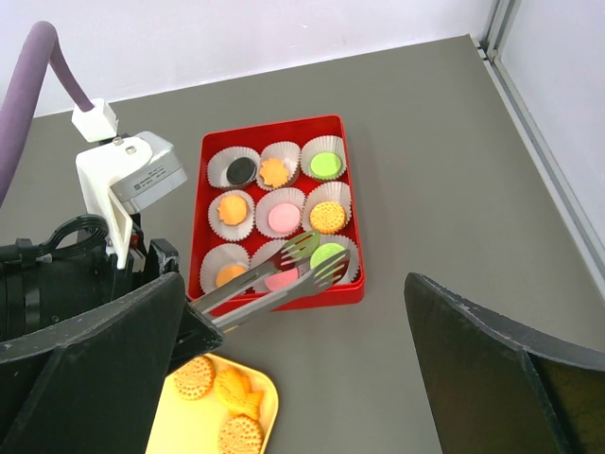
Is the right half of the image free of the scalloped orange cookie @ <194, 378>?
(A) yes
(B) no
A
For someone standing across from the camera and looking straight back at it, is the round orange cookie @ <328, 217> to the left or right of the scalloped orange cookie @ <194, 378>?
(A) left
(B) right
A
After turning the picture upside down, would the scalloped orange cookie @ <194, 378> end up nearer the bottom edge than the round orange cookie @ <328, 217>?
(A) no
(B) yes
A
